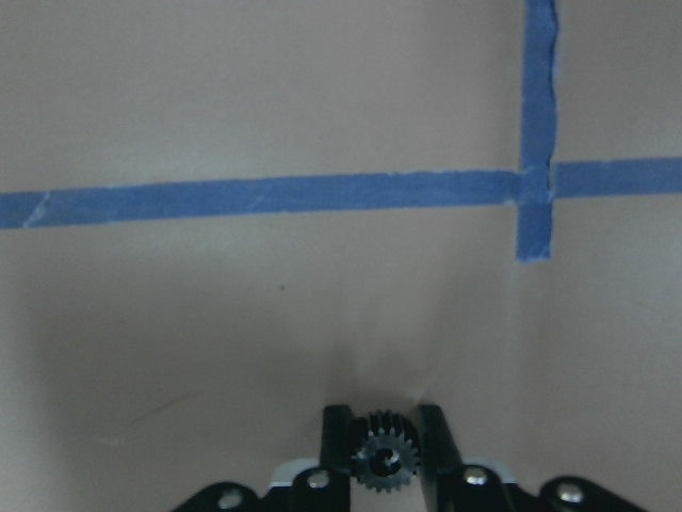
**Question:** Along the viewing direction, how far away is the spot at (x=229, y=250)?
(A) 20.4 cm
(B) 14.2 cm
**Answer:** B

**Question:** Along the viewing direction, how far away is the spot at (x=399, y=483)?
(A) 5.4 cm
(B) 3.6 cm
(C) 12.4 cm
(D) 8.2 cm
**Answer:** C

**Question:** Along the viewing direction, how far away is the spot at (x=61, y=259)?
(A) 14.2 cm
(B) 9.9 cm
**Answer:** A

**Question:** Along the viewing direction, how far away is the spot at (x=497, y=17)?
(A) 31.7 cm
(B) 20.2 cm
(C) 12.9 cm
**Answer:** C

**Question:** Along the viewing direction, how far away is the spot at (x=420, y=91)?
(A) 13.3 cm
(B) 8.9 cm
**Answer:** A

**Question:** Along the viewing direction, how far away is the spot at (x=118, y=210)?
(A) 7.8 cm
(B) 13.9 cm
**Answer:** B

